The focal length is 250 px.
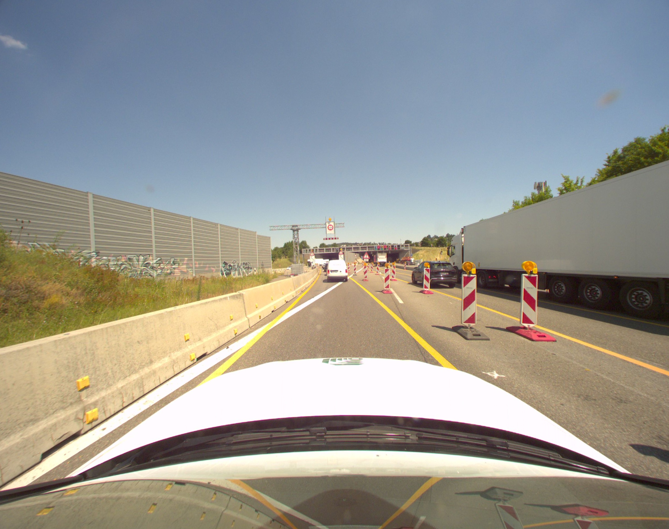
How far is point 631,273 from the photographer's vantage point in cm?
689

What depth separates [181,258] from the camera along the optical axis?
2090cm

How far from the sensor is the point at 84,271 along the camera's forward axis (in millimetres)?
9503

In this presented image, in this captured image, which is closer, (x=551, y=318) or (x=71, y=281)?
(x=551, y=318)

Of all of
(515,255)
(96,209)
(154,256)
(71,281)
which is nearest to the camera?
(71,281)

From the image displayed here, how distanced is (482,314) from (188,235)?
22838 mm

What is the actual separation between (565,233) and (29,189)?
2305 centimetres

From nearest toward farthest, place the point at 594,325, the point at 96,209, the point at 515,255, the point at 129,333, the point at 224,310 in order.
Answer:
the point at 129,333
the point at 224,310
the point at 594,325
the point at 515,255
the point at 96,209

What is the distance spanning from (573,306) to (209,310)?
11.1m

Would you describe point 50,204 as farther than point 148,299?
Yes

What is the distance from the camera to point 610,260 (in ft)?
24.8

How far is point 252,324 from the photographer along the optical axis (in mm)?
6328

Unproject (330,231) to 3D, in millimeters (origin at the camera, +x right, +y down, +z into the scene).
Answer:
(-1199, -4151, 33522)

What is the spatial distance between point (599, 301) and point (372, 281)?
13646 mm

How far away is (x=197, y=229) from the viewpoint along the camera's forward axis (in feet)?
75.2

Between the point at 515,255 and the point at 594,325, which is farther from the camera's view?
the point at 515,255

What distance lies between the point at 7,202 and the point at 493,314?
1981cm

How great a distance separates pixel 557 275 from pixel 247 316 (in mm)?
11111

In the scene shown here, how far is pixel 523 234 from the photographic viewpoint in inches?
448

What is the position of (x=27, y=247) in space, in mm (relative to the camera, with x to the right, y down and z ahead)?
(-10329, -504, 8296)

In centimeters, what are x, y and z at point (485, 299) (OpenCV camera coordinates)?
(593, 146, 1016)

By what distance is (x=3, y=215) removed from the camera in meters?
10.8

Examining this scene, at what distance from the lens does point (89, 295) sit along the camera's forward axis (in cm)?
810
